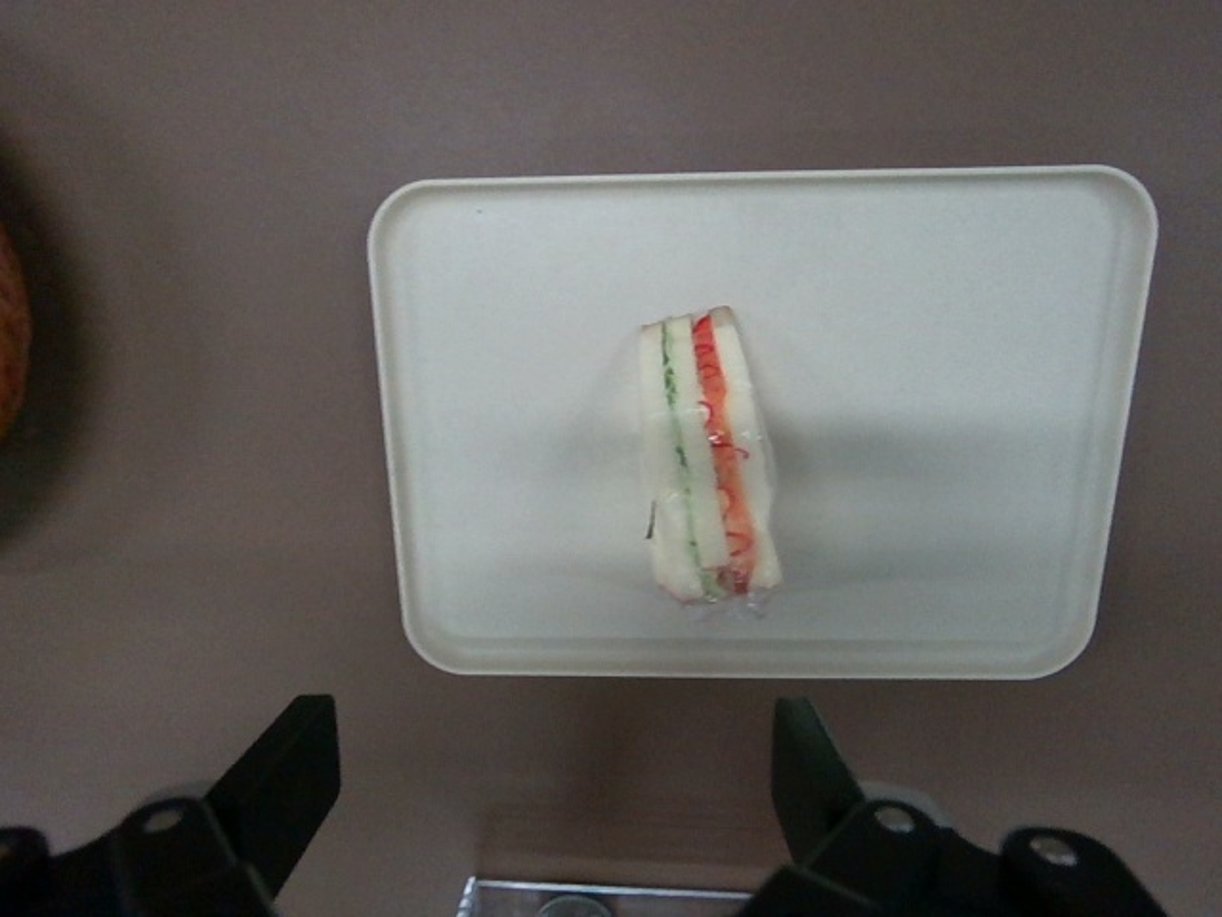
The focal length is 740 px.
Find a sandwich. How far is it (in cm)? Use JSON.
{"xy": [707, 459], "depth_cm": 32.7}
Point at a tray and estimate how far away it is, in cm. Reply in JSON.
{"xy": [919, 383], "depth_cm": 37.8}
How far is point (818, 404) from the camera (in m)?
0.38
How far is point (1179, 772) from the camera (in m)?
0.43
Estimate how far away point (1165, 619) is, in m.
0.40
